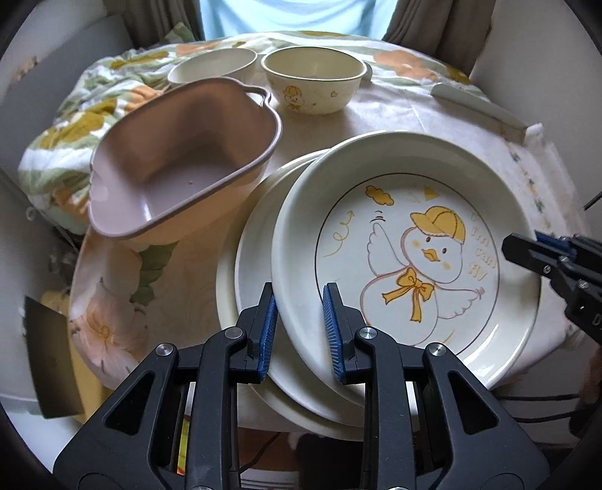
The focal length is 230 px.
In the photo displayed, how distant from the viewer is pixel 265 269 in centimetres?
12.6

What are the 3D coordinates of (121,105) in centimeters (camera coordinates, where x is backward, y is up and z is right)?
(-49.6, 40.4, -57.9)

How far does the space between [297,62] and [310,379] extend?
308mm

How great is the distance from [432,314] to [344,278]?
0.191 ft

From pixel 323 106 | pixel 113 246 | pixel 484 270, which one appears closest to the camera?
pixel 484 270

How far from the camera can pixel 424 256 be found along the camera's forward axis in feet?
0.422

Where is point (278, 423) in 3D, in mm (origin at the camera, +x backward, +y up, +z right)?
(-108, -121, -14)

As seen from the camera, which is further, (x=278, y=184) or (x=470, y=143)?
(x=470, y=143)

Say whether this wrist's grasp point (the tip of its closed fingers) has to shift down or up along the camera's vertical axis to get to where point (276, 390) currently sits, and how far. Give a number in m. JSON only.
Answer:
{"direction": "down", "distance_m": 0.040}

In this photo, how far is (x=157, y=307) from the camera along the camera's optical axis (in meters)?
0.140

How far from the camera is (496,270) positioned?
0.112 m

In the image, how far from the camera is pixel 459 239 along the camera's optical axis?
0.419ft

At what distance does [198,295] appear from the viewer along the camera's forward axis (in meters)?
0.146

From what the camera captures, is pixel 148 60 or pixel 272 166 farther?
pixel 148 60

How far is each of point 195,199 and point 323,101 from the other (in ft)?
0.553

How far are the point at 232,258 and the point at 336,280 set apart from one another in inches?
2.35

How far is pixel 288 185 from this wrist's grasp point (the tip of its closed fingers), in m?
0.067

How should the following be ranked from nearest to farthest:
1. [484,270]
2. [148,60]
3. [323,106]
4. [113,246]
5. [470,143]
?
[484,270], [113,246], [323,106], [470,143], [148,60]

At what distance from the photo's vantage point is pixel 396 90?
0.278 m

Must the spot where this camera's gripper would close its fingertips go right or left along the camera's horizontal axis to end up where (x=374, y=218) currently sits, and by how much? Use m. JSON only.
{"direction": "right", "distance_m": 0.047}

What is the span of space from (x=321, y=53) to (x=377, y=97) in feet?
0.318

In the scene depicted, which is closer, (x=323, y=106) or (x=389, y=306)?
(x=389, y=306)

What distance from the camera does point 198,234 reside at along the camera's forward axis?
0.551 feet

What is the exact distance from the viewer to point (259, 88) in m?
0.162

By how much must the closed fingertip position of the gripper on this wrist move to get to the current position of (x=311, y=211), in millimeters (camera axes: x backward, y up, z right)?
(-7, 46, 7)

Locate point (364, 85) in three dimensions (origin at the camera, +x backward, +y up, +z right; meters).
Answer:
(-0.275, 0.206, 0.091)

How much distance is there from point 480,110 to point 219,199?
43.5cm
